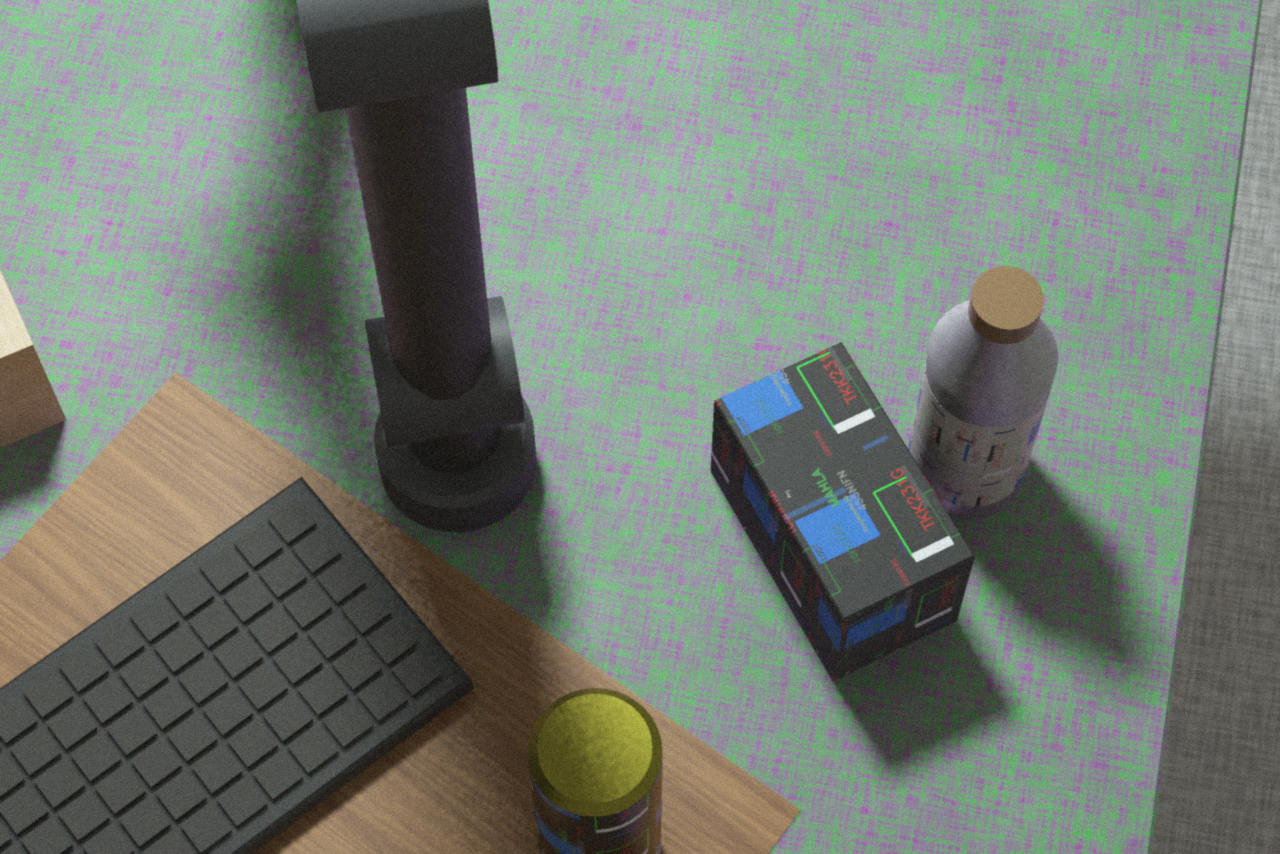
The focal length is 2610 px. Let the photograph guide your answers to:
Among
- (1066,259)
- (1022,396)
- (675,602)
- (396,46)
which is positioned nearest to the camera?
(396,46)

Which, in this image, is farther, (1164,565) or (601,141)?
(601,141)

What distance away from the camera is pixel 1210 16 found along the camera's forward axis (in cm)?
133.7

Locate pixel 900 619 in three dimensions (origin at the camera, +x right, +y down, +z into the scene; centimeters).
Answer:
(11.4, 8.5, 114.6)

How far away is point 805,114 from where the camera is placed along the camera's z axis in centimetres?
131.1

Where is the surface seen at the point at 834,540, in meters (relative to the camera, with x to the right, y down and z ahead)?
(0.084, 0.049, 1.125)

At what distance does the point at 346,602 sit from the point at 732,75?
0.345m

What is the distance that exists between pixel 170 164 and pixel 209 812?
0.345 m

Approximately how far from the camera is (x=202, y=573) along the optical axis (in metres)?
1.184

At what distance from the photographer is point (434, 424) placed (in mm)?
1123

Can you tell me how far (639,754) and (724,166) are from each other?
0.382 meters

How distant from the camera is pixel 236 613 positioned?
1173mm

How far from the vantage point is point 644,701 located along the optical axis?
3.841 feet

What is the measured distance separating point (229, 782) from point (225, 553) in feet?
0.356

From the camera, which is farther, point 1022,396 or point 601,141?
point 601,141

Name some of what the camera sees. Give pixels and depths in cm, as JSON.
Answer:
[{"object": "bottle", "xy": [984, 394], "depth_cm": 110.6}, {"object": "can", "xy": [596, 775], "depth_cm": 101.5}]

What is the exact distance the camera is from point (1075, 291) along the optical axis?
4.150 feet

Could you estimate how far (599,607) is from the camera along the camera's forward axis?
119.2 centimetres
